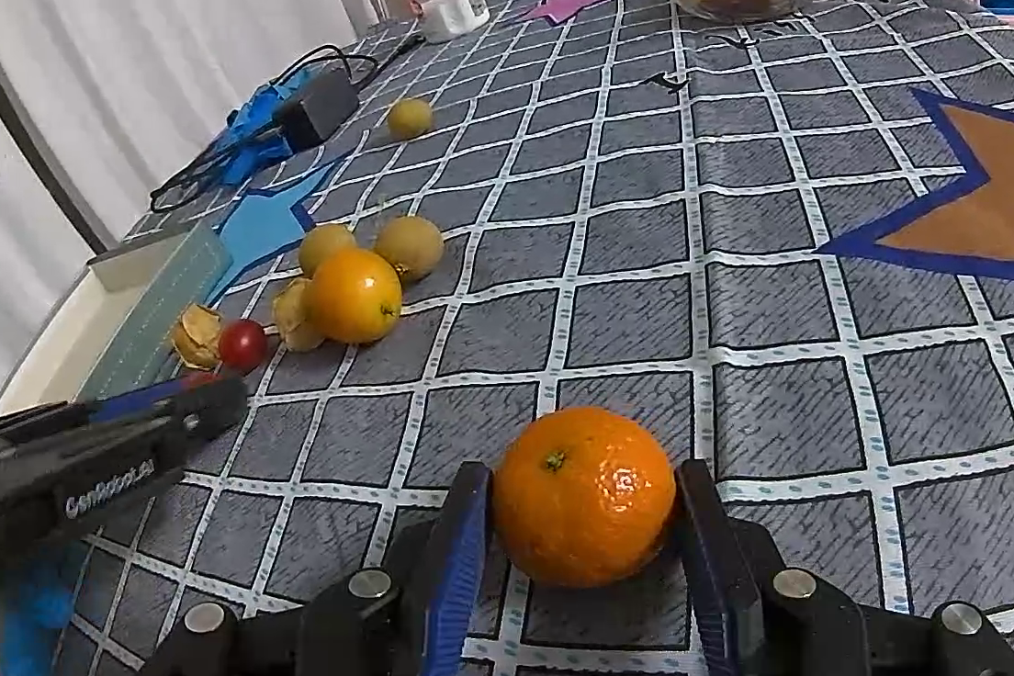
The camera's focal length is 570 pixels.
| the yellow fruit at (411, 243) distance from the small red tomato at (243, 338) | 3.4 inches. |
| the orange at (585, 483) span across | 1.4 inches. |
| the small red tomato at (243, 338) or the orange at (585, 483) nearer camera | The orange. |
